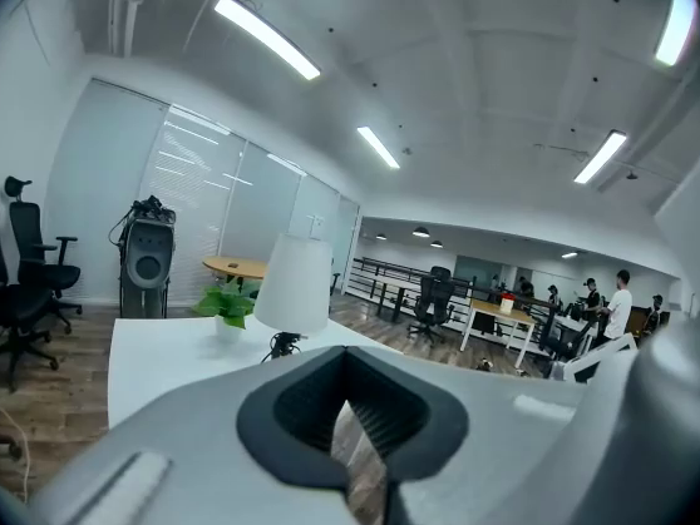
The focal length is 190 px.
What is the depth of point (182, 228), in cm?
179.7
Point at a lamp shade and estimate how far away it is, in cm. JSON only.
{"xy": [294, 293], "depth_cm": 32.3}
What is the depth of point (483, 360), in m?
1.907
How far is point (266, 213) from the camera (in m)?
2.649
